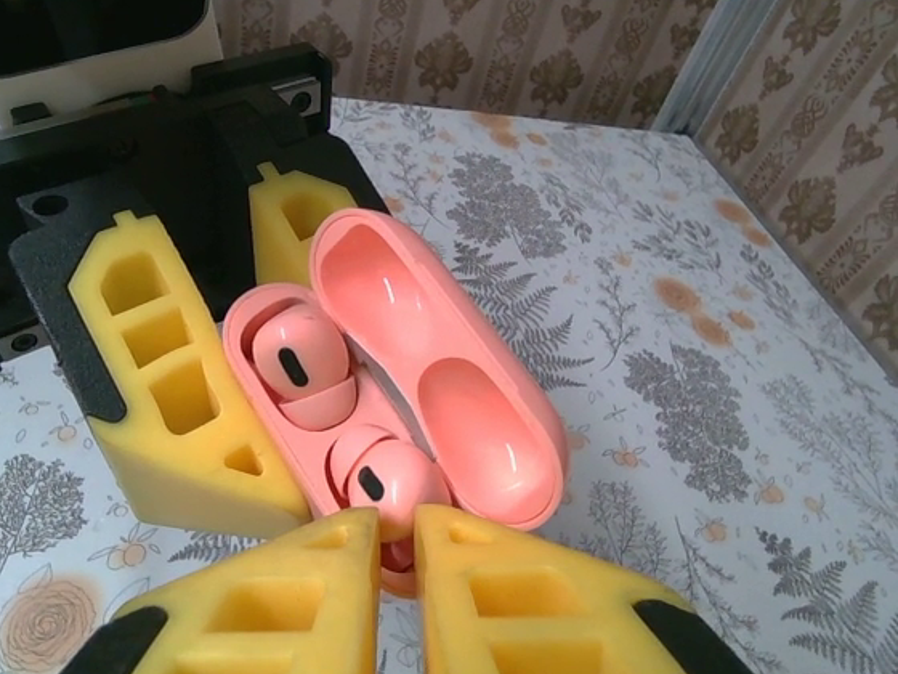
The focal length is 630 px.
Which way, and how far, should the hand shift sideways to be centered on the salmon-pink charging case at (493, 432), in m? 0.015 m to the right
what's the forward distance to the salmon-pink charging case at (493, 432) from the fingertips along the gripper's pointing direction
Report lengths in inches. 0.4 in
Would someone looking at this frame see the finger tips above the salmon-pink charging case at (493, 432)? no
